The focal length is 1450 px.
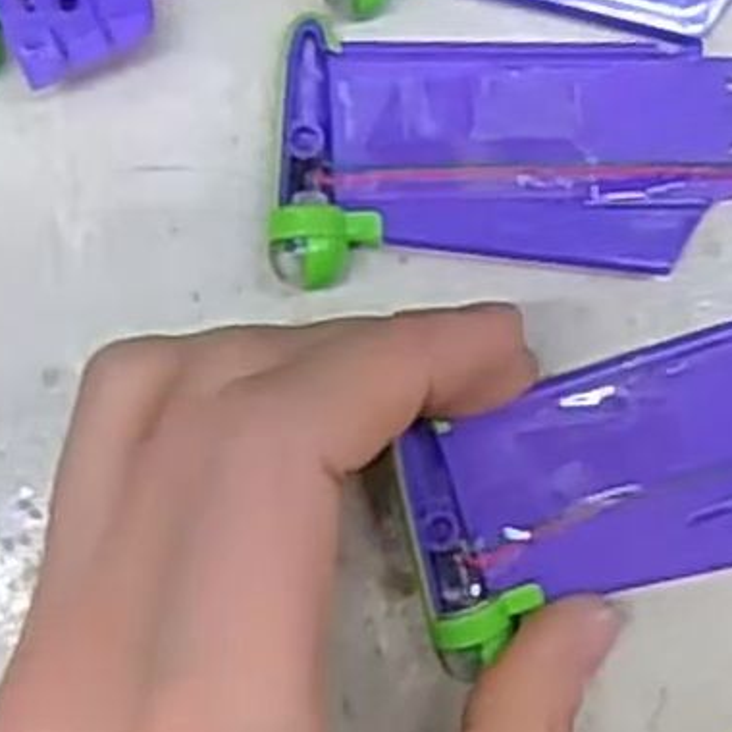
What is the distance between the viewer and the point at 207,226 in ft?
0.788

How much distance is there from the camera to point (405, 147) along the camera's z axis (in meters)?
0.236

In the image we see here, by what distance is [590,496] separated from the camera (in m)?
0.228

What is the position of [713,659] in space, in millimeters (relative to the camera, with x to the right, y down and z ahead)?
(56, 47, 233)

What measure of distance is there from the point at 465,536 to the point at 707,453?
41 mm

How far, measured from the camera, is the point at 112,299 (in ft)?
0.783

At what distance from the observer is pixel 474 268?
0.786 feet

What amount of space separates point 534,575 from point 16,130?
0.109 metres

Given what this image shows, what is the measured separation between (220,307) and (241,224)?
0.014 meters

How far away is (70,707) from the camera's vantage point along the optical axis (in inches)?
7.13

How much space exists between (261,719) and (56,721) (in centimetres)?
2.5

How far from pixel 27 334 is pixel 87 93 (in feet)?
0.131

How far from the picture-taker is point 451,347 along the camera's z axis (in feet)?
0.639

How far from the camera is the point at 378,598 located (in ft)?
0.771

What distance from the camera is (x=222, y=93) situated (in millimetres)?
240

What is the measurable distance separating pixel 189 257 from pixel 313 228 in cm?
2.3

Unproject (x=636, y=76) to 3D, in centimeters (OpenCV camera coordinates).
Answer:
(4.5, -4.8, 23.6)

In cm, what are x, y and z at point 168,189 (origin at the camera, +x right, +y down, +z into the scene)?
(-3.2, -2.9, 24.0)
